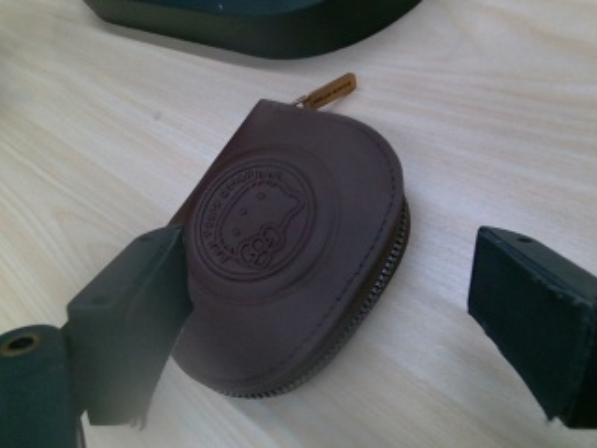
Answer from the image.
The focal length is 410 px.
> Could you estimate how far point (566,249) is from the camera? No need to be exact. Tell me briefly.
Somewhere near 0.13 m.
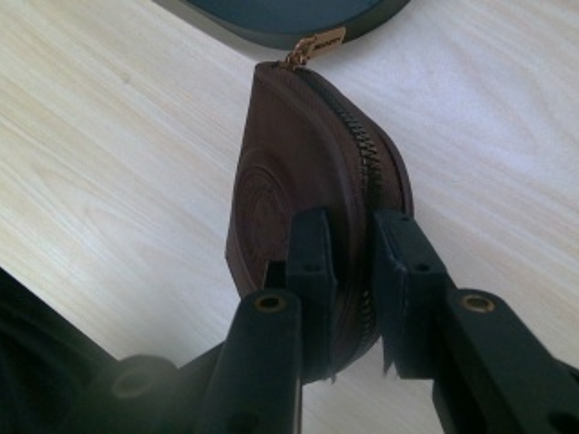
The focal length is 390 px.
> Could you estimate how far point (236,138) is from the camera? No need to be exact. Tell me briefly.
Somewhere near 0.22 m.
